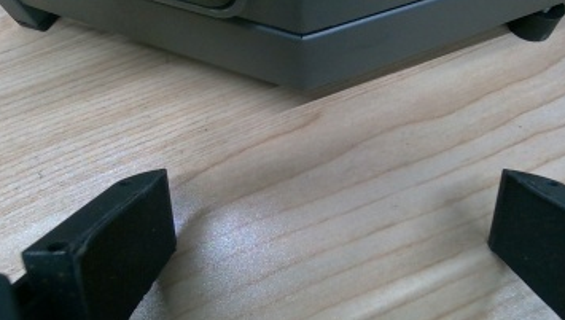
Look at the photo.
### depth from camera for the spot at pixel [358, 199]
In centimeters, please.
approx. 13.9cm

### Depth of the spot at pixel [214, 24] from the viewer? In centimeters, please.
approx. 13.1cm

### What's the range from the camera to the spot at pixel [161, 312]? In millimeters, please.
approx. 122mm

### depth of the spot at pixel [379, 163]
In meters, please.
approx. 0.146m

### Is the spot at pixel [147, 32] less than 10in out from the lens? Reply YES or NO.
YES

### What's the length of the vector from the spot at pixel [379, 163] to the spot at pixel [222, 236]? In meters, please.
approx. 0.072m

